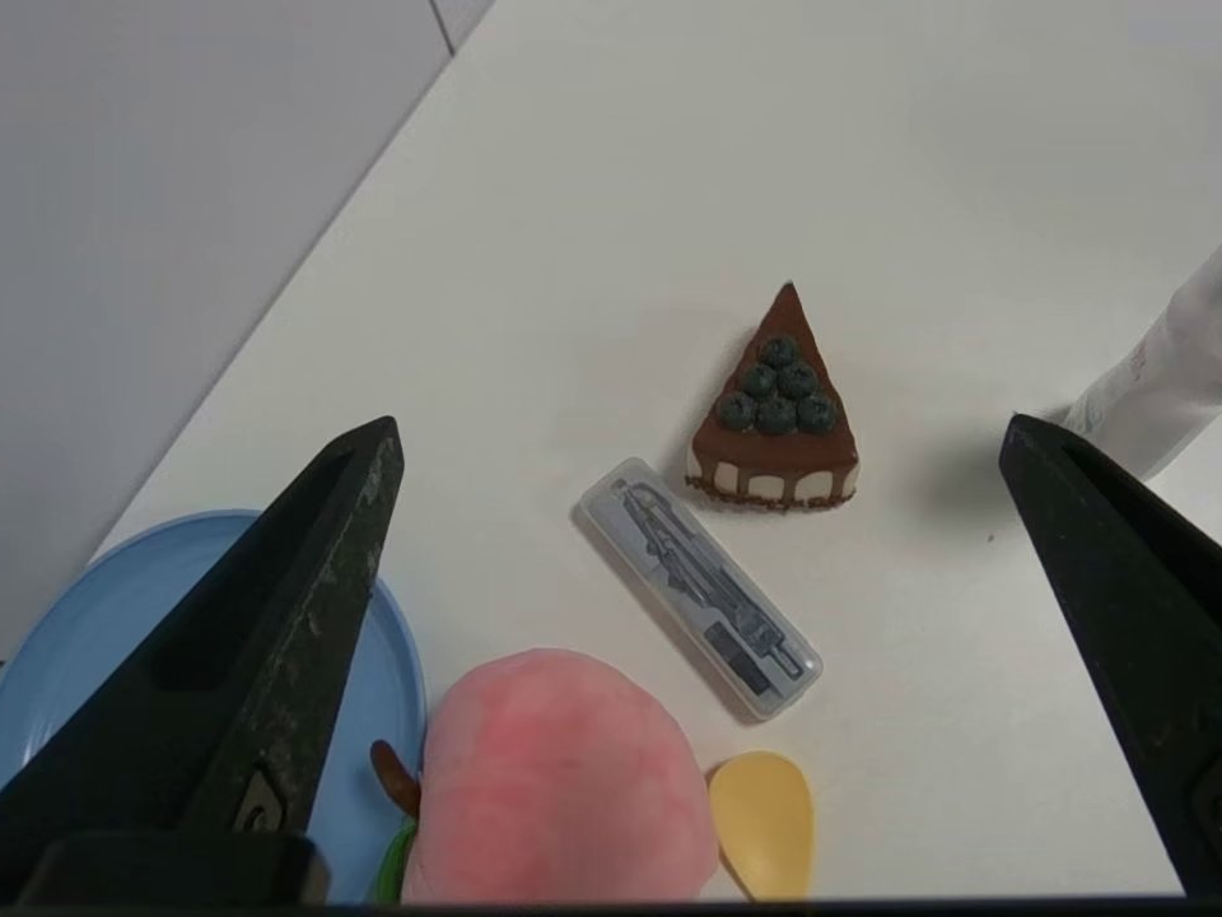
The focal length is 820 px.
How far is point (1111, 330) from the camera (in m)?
0.381
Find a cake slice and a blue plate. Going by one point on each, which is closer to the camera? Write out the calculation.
Cake slice: at (772, 456), depth ≈ 33.4 cm
Blue plate: at (98, 622), depth ≈ 38.5 cm
Depths: 33.4 < 38.5
Closer: cake slice
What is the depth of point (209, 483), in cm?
41.3
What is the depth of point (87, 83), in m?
0.319
